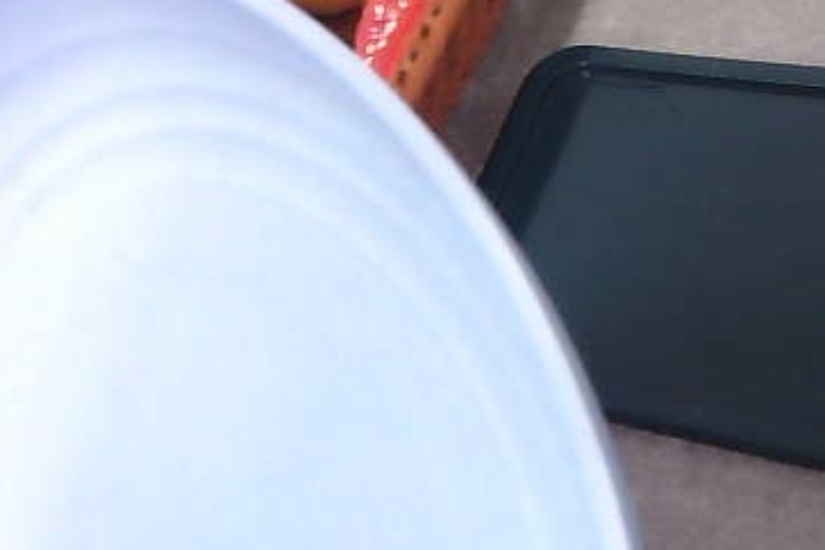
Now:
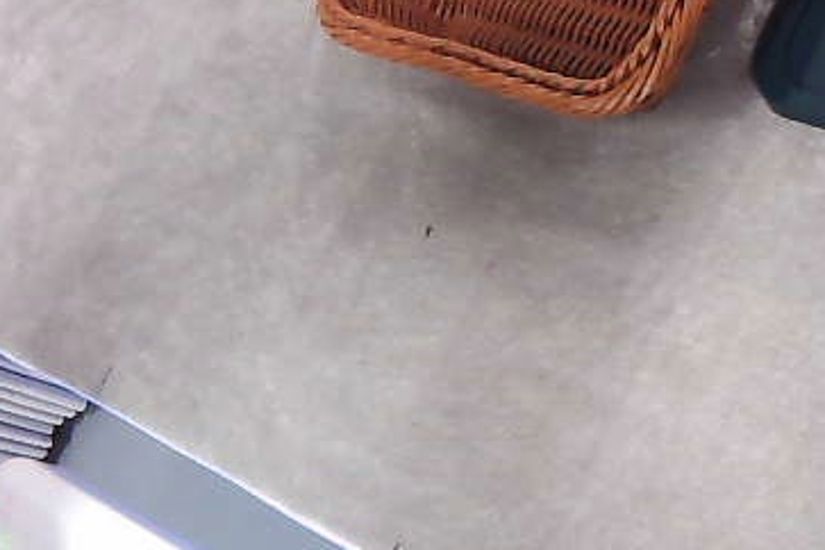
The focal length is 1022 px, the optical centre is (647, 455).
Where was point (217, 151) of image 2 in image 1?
out of view
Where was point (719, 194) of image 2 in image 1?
hidden
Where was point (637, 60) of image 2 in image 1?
hidden
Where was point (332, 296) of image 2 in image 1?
out of view
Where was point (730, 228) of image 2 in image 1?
hidden
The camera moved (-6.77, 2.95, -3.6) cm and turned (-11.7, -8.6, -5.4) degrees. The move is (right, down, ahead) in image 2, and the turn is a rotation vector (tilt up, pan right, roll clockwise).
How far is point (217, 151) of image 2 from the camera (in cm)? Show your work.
In image 1: out of view, so can't triangulate
Depth: about 57.6 cm
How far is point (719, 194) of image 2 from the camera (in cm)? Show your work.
In image 1: hidden, so can't triangulate
Depth: about 44.6 cm
